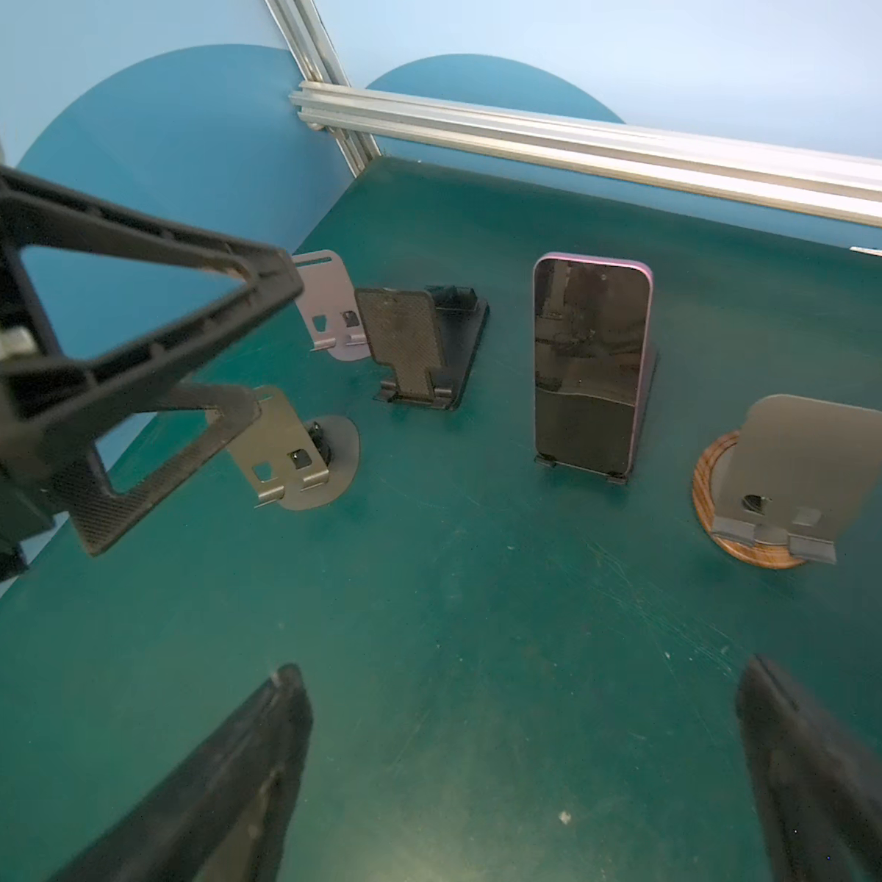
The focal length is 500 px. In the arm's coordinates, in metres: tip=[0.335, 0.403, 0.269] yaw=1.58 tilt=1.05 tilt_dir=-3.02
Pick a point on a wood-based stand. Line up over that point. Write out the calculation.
Wood-based stand: at (789, 458)
Going straight down, the gripper lands at: (592, 728)
Offset right in the image ≈ 0.121 m
Offset up in the image ≈ 0.113 m
Image right, in the arm's axes = (cos(yaw), sin(yaw)) = (cos(1.58), sin(1.58)) = (-0.009, 1.000)
Image up, in the arm's axes = (-sin(yaw), cos(yaw)) = (-1.000, -0.009)
Move = offset right × image right + offset up × image up = 0.121 × (-0.009, 1.000) + 0.113 × (-1.000, -0.009) = (-0.114, 0.120) m
New position = tip + move = (0.335, 0.403) + (-0.114, 0.120) = (0.221, 0.523) m
Distance to move = √((-0.114)² + 0.120²) = 0.166 m
Lined up before the move (within 0.02 m)? 0.166 ≥ 0.02, so no
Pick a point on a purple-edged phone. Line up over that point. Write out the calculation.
Purple-edged phone: at (591, 366)
Going straight down, the gripper lands at: (592, 728)
Offset right in the image ≈ 0.023 m
Offset up in the image ≈ 0.186 m
Image right, in the arm's axes = (cos(yaw), sin(yaw)) = (cos(1.58), sin(1.58)) = (-0.009, 1.000)
Image up, in the arm's axes = (-sin(yaw), cos(yaw)) = (-1.000, -0.009)
Move = offset right × image right + offset up × image up = 0.023 × (-0.009, 1.000) + 0.186 × (-1.000, -0.009) = (-0.186, 0.021) m
New position = tip + move = (0.335, 0.403) + (-0.186, 0.021) = (0.149, 0.424) m
Distance to move = √((-0.186)² + 0.021²) = 0.187 m
Lined up before the move (within 0.02 m)? 0.187 ≥ 0.02, so no
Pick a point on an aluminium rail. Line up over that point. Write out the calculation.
Aluminium rail: at (719, 164)
Going straight down, the gripper lands at: (592, 728)
Offset right in the image ≈ 0.140 m
Offset up in the image ≈ 0.356 m
Image right, in the arm's axes = (cos(yaw), sin(yaw)) = (cos(1.58), sin(1.58)) = (-0.009, 1.000)
Image up, in the arm's axes = (-sin(yaw), cos(yaw)) = (-1.000, -0.009)
Move = offset right × image right + offset up × image up = 0.140 × (-0.009, 1.000) + 0.356 × (-1.000, -0.009) = (-0.357, 0.137) m
New position = tip + move = (0.335, 0.403) + (-0.357, 0.137) = (-0.022, 0.540) m
Distance to move = √((-0.357)² + 0.137²) = 0.382 m
Lined up before the move (within 0.02 m)? 0.382 ≥ 0.02, so no
